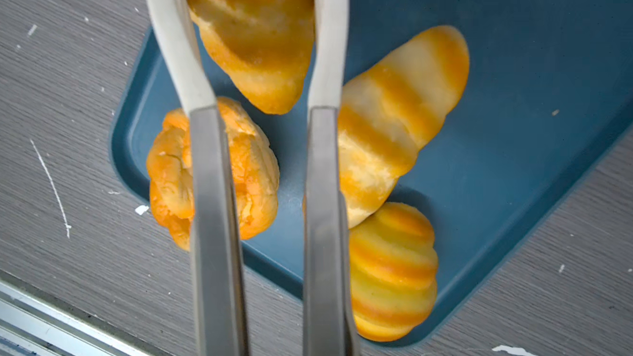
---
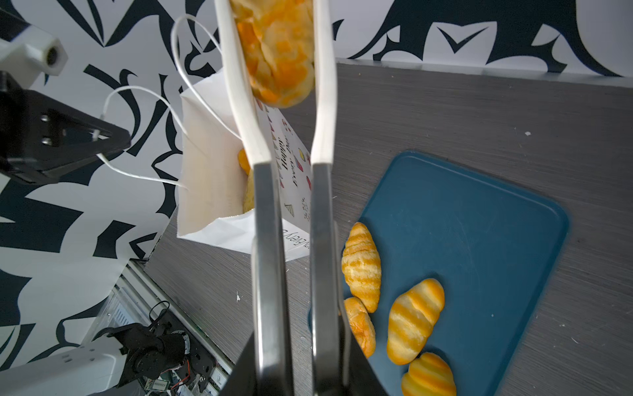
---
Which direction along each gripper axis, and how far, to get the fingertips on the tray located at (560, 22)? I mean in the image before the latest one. 16.0 centimetres to the right, 7.3 centimetres up, 13.0 centimetres forward.
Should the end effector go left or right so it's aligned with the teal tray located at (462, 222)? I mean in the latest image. Right.
